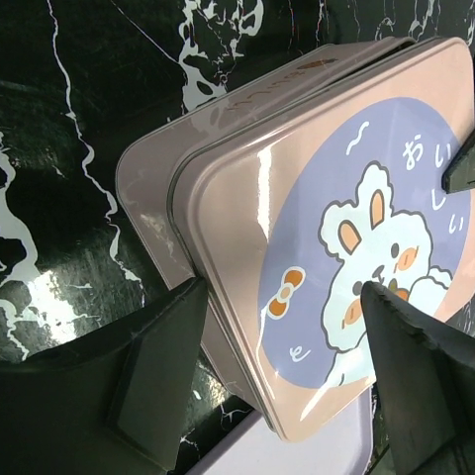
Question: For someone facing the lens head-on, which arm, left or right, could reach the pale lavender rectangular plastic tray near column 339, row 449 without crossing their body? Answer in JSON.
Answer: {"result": "left"}

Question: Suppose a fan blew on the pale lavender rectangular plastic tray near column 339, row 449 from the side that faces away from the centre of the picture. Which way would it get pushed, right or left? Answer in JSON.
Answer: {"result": "left"}

